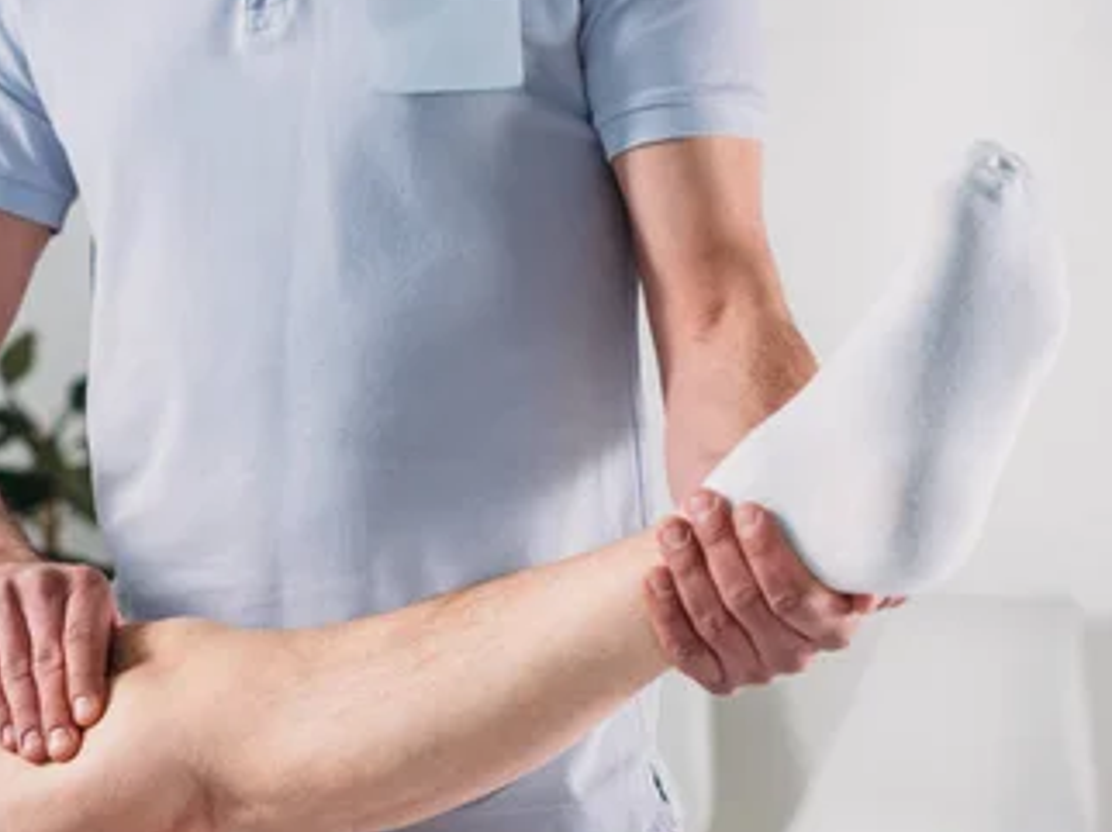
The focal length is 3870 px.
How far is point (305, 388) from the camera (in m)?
2.903
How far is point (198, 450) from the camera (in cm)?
295.6
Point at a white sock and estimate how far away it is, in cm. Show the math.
Location: (920, 395)
Edge pixels: (820, 574), (1034, 188)
Size in pixels = √((1034 - 820)² + (574 - 188)²) = 441 px
Actual size ≈ 26.9 cm
Depth = focal length × actual size / size in pixels = 3870 × 26.9 / 441 = 236.1 cm
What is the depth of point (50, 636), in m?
2.714
